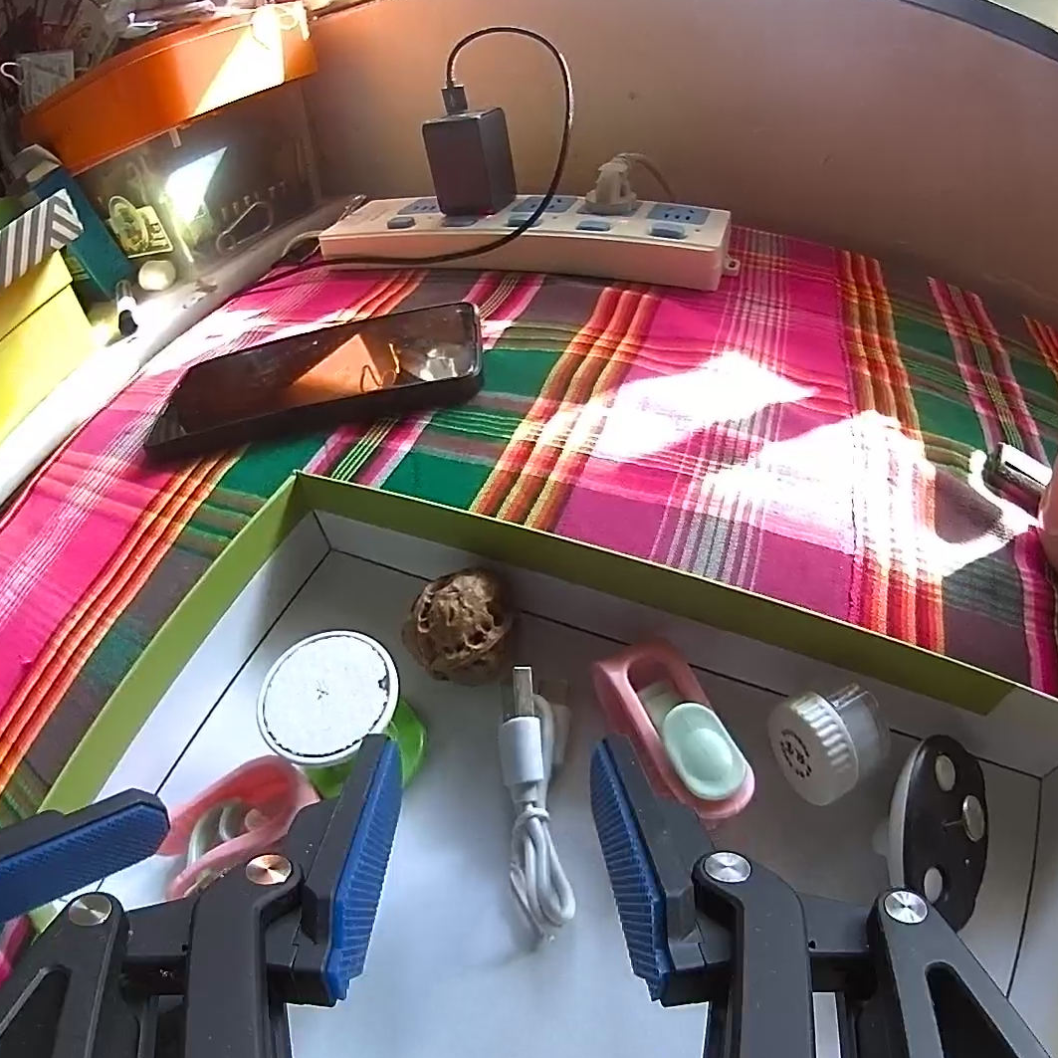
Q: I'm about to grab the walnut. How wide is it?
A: 0.025m
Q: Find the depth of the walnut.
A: 0.144m
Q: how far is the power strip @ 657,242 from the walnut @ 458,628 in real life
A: 0.243m
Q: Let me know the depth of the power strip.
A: 0.267m
